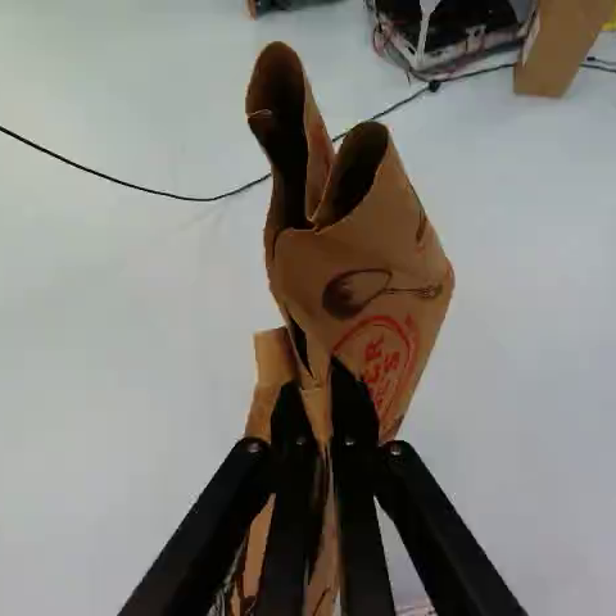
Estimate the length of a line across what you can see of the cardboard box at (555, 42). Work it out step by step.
Actual size ≈ 23.6 cm
Opposite edges: (528, 33), (585, 53)
Size in pixels = sqrt((585 - 528)^2 + (53 - 33)^2) = 60 px
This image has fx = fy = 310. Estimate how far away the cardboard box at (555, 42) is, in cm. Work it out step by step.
Distance = focal length * actual size / size in pixels = 310 * 23.6 / 60 = 121.9 cm
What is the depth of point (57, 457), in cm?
91.8
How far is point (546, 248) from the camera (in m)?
1.034
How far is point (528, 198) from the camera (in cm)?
111.7
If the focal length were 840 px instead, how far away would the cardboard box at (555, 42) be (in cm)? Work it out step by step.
Distance = focal length * actual size / size in pixels = 840 * 23.6 / 60 = 330.4 cm
